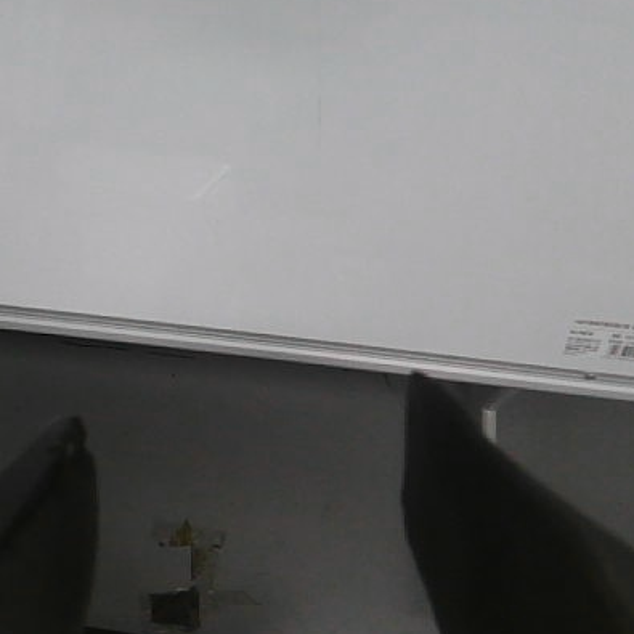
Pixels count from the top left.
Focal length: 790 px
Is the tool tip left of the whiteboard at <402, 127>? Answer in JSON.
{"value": true}
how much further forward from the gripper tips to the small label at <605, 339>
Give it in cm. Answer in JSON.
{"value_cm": 29.5}
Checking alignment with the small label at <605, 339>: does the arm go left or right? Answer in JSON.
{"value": "right"}
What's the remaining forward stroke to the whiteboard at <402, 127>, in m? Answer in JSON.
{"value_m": 0.282}
